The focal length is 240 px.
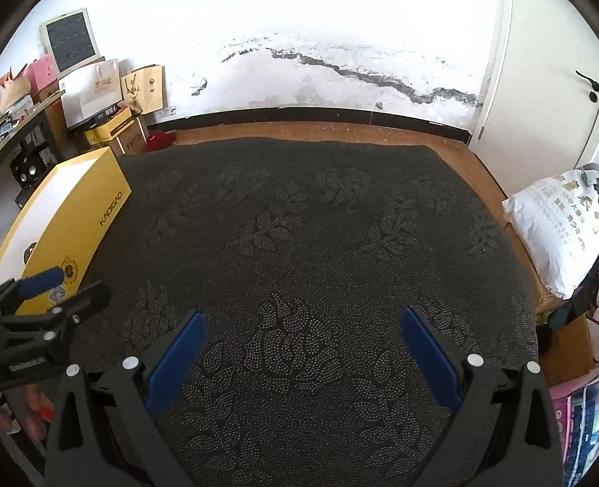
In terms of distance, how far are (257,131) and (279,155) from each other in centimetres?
115.7

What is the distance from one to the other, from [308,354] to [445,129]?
1.82 meters

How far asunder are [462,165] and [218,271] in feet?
5.14

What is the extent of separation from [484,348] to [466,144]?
183.7 centimetres

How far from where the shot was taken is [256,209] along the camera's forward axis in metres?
0.33

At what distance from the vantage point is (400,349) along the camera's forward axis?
20.6 cm

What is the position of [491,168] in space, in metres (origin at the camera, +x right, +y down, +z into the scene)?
(1.280, -0.502, 1.154)

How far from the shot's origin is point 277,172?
380mm

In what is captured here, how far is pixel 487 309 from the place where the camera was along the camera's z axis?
0.22 metres

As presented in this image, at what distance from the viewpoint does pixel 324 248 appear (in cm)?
28.5

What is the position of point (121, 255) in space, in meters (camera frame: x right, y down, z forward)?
(-0.263, 0.017, 0.282)

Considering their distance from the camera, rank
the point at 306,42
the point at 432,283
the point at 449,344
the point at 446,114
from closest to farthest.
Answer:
the point at 449,344, the point at 432,283, the point at 306,42, the point at 446,114

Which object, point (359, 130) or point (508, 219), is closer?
point (508, 219)

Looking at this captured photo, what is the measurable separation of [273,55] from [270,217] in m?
1.37

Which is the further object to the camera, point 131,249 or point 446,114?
point 446,114

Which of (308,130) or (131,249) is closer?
(131,249)

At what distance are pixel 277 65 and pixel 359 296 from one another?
1.49 meters

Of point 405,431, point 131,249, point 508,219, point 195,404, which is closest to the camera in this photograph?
point 405,431

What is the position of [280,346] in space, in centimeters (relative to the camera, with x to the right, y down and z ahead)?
(-1.8, 9.8, 21.5)

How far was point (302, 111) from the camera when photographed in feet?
4.63

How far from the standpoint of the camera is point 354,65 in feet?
3.74

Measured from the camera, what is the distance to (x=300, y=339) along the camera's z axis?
0.22 metres

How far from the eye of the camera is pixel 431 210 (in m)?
0.33
